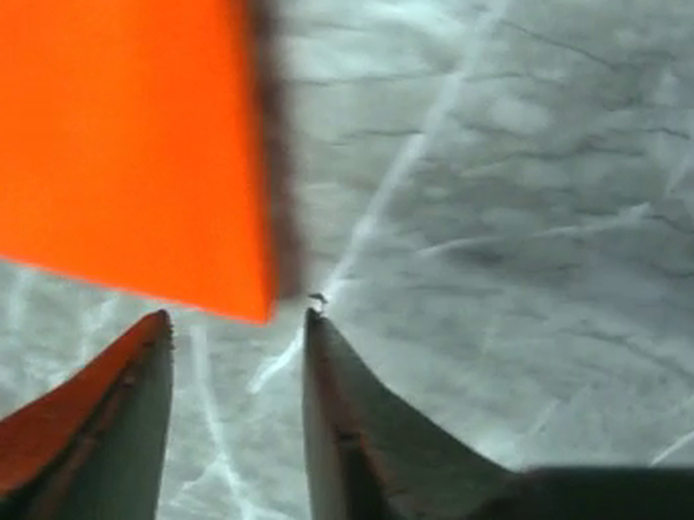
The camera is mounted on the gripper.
Q: So how far away from us is the spot at pixel column 690, row 154 in this picture?
Options: 234mm | 131mm
A: 131mm
Q: Tell me the distance from the viewpoint to the spot at pixel column 262, row 506.
Options: 472mm | 255mm
A: 255mm
Q: Compare the spot at pixel column 660, row 179 with the spot at pixel column 298, row 177: which one is closer to the camera?
Options: the spot at pixel column 660, row 179 | the spot at pixel column 298, row 177
A: the spot at pixel column 660, row 179
Q: Which of these is closer to the viewer: the spot at pixel column 330, row 486 or the spot at pixel column 369, row 195?
Options: the spot at pixel column 369, row 195 | the spot at pixel column 330, row 486
A: the spot at pixel column 330, row 486
Q: Is the spot at pixel column 259, row 419 less than 480mm away from where the picture was taken?
Options: No | Yes
A: Yes
